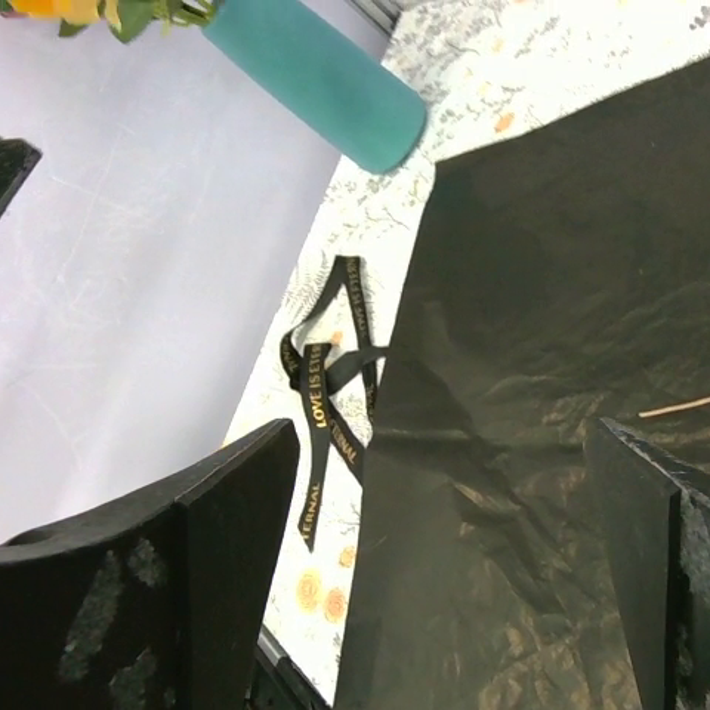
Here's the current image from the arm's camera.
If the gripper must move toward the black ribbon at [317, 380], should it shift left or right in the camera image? left
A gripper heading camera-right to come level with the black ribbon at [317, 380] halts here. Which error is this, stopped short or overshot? overshot
